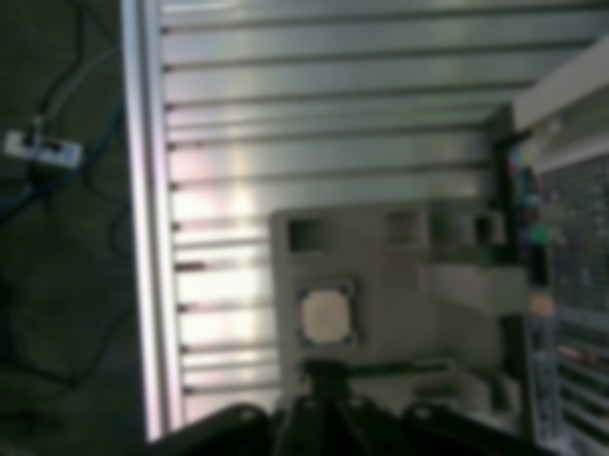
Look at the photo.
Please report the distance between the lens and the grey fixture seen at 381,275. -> Roughly 363 millimeters.
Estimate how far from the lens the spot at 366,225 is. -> 365 millimeters from the camera.
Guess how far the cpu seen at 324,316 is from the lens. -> Approximately 345 millimeters.
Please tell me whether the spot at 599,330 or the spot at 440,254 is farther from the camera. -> The spot at 440,254 is the more distant one.
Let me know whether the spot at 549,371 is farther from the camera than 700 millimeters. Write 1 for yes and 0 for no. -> 0
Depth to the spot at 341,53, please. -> Looks like 378 millimeters.
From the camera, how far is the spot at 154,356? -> 358 millimeters.
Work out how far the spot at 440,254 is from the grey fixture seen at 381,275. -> Roughly 62 millimeters.
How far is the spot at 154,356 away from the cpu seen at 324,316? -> It comes to 168 millimeters.
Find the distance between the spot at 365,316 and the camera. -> It's 361 millimeters away.
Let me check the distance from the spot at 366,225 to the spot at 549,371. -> Somewhere around 221 millimeters.
